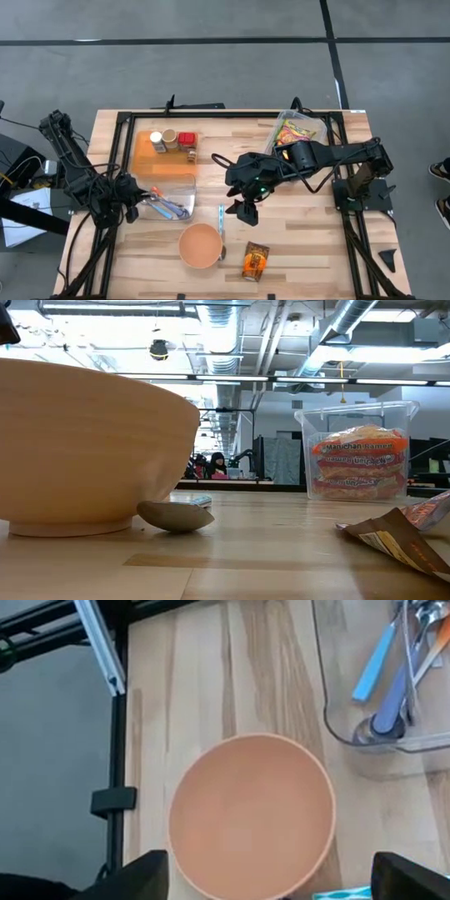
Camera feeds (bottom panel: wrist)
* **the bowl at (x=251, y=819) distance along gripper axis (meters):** 0.30
